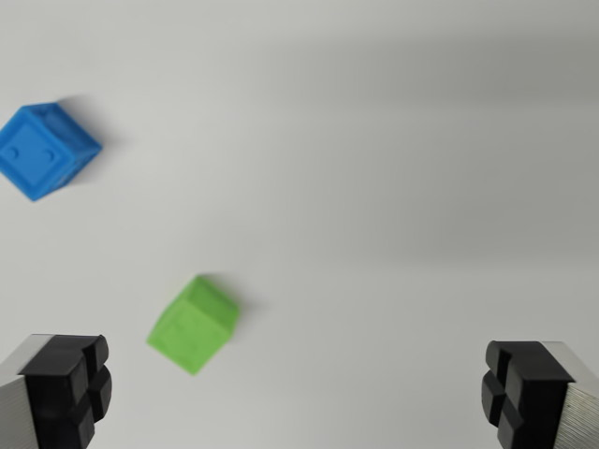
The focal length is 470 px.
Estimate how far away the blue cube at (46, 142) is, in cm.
37.9
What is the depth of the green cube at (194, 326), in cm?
42.1
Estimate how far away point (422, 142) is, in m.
0.418
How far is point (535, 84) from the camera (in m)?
0.404
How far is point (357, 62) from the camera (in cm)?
39.7
